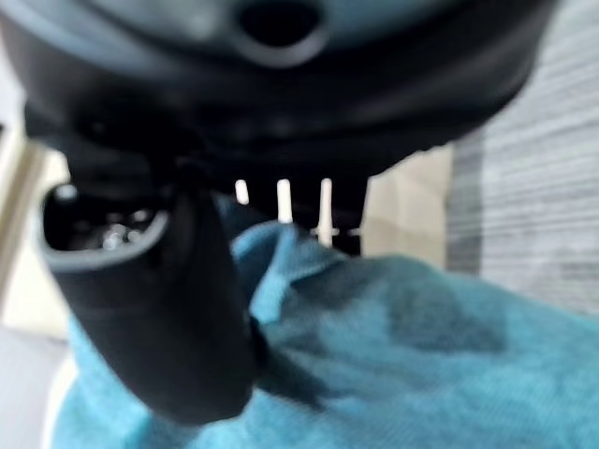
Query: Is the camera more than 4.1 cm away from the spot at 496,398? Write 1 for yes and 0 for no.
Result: 1
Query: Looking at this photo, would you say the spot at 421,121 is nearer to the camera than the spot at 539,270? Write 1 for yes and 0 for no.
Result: 1
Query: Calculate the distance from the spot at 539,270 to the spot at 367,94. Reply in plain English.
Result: About 57.0 cm apart.
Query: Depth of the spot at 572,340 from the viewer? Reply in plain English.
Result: Estimated at 11.5 cm.
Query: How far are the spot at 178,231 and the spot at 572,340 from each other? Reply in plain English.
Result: My estimate is 15.6 cm.
